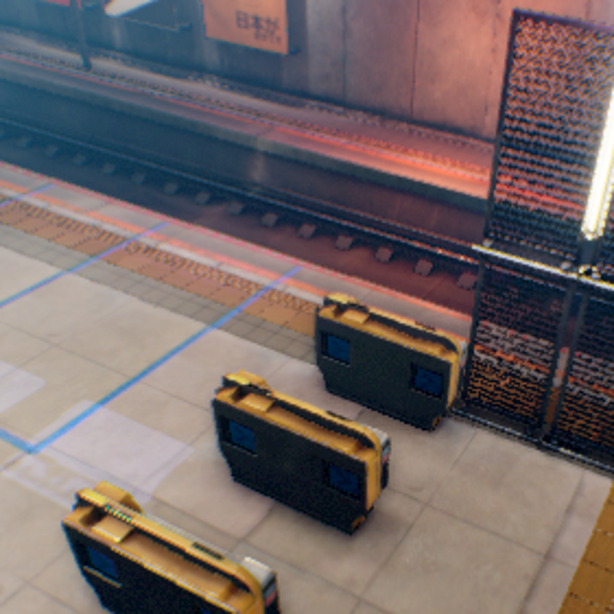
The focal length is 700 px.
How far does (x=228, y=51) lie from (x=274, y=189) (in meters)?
5.30

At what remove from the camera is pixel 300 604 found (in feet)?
22.5

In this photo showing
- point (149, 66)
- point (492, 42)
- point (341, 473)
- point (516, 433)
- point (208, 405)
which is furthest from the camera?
point (149, 66)

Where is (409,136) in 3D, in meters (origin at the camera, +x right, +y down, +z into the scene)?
(2.76, -4.24, 18.39)

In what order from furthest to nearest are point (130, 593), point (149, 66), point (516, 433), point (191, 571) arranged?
point (149, 66) > point (516, 433) > point (130, 593) > point (191, 571)

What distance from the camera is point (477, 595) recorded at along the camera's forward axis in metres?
6.77

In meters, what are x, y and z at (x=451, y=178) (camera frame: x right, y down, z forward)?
(3.39, -2.87, 16.17)

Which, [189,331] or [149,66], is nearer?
[189,331]

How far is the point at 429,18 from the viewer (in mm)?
17216

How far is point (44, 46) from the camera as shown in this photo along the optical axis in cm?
2483

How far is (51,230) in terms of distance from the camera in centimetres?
1407

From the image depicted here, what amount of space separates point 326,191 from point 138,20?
820cm

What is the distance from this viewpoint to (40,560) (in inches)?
298

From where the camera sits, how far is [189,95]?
20941 mm

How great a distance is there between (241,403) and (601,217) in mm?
4269

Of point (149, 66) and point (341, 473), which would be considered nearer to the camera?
point (341, 473)

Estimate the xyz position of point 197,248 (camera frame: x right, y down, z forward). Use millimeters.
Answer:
(-1850, -969, 13467)

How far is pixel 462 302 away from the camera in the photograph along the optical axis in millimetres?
13981

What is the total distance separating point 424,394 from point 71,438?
4440mm

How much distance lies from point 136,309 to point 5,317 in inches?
73.3

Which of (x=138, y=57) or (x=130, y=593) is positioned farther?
(x=138, y=57)

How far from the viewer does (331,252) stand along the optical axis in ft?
52.0

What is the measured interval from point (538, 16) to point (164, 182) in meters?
13.6
